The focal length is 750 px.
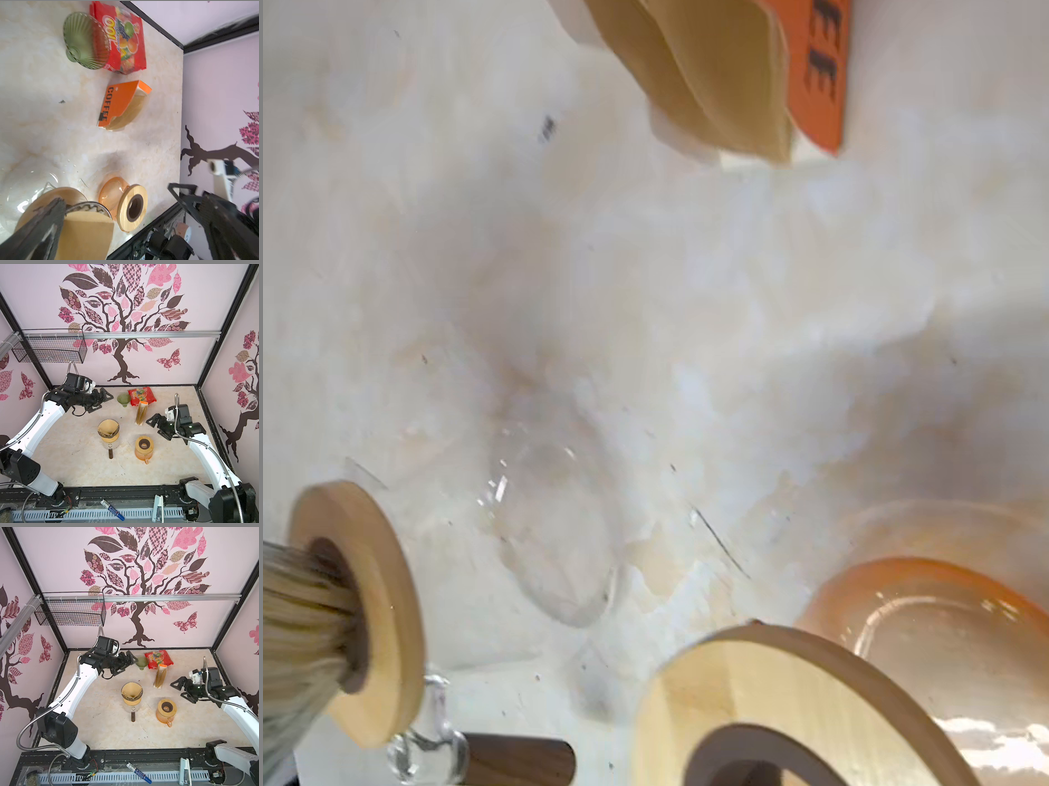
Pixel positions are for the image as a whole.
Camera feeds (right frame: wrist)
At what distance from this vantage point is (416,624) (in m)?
0.262

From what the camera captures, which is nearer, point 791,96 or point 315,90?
point 791,96

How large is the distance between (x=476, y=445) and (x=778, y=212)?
224mm

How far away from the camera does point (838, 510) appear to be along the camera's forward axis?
0.273 m

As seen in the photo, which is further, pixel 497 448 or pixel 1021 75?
pixel 497 448

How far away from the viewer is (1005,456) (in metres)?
0.233

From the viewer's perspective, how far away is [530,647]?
0.411 m

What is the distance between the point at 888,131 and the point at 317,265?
17.06 inches

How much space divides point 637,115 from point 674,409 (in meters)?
0.115

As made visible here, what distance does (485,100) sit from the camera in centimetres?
38.0

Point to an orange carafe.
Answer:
(991, 702)

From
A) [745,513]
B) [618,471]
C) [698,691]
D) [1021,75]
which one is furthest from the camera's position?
[618,471]

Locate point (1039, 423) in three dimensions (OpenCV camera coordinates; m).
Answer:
(0.108, 0.009, 0.227)

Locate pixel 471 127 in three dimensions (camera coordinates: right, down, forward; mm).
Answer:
(-99, -130, 391)

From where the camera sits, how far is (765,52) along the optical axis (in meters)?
0.215

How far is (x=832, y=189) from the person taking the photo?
0.262m

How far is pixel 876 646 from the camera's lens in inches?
10.52
